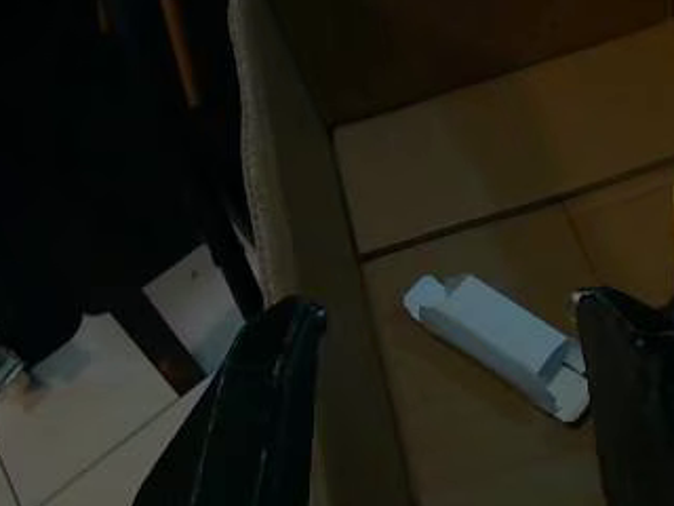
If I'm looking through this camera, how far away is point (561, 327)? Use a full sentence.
In this image, the depth of point (561, 327) is roughly 481 mm.
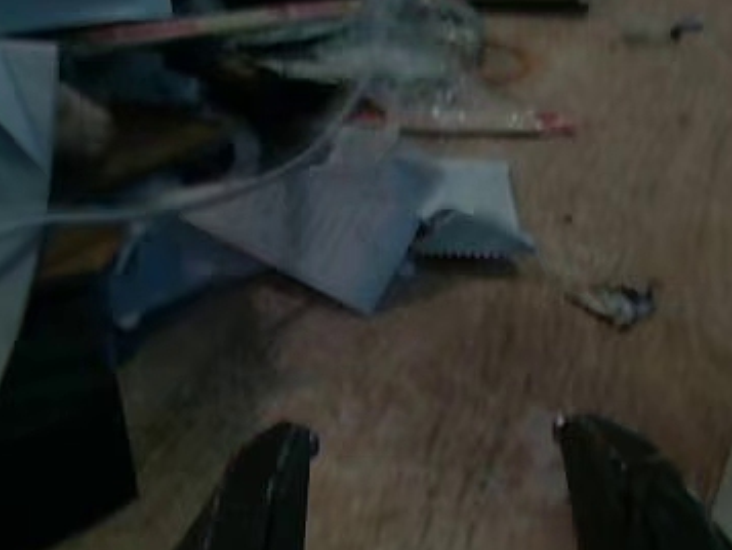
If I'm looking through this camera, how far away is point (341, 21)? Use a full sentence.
In this image, the depth of point (341, 21) is roughly 348 mm.
